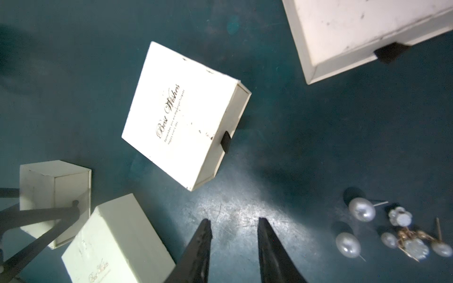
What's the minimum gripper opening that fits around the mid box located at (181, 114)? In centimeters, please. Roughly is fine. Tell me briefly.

Something like 8 centimetres.

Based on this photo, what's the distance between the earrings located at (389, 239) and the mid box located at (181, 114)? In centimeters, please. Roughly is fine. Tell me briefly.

About 16 centimetres.

